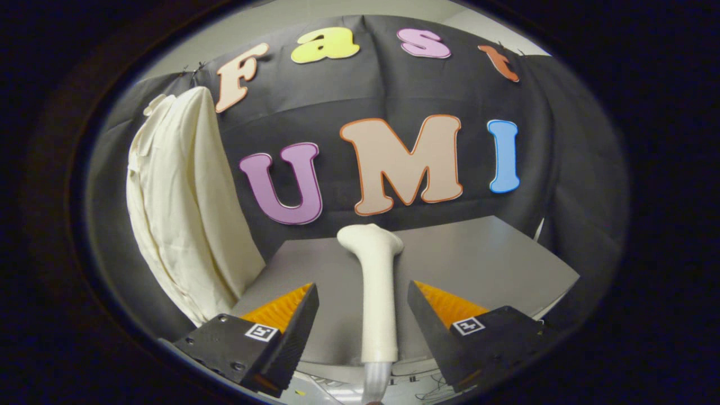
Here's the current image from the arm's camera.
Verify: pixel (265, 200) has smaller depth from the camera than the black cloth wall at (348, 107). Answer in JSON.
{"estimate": false}
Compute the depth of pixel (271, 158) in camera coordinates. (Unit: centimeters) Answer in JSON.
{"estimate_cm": 48.7}
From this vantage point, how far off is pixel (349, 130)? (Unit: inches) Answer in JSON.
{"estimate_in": 17.8}
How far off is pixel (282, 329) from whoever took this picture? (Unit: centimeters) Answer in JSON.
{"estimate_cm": 6.8}
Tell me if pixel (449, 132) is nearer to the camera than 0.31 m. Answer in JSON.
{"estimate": false}
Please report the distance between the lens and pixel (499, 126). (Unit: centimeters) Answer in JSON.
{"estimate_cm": 42.0}
